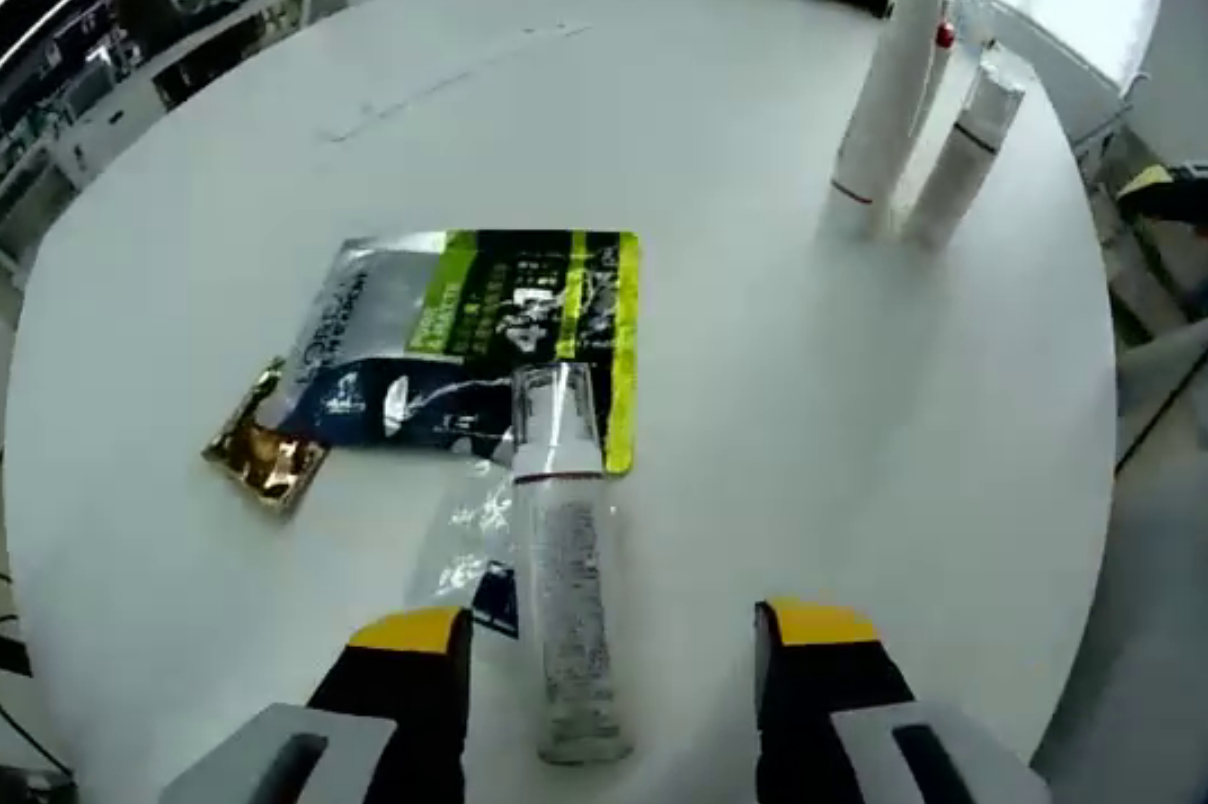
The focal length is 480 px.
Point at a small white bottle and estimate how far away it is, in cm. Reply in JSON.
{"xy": [562, 507], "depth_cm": 13.0}
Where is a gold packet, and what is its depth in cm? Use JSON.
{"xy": [271, 462], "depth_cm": 16.6}
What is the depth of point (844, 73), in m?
0.364
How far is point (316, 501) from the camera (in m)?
0.163
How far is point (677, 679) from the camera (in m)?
0.133
